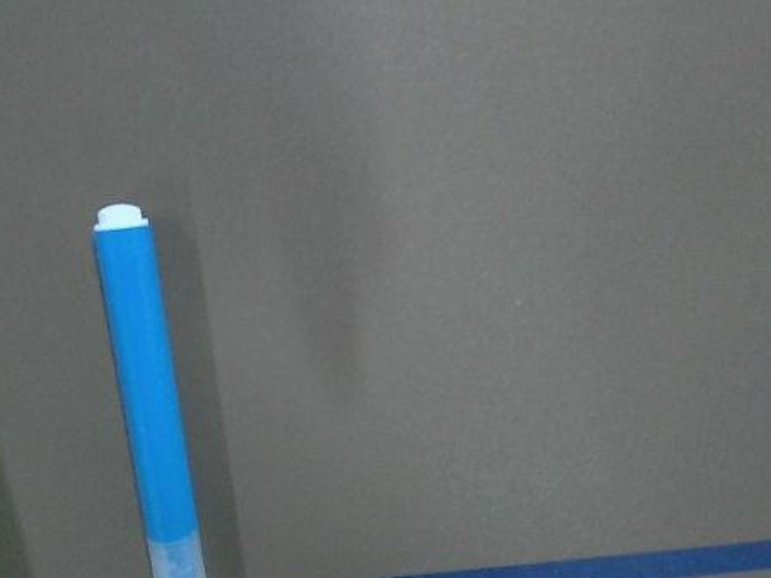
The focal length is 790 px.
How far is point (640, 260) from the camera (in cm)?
23.3
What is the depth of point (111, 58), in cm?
22.0
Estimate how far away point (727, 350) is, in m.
0.238
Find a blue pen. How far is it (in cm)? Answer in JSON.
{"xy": [128, 278], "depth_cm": 21.7}
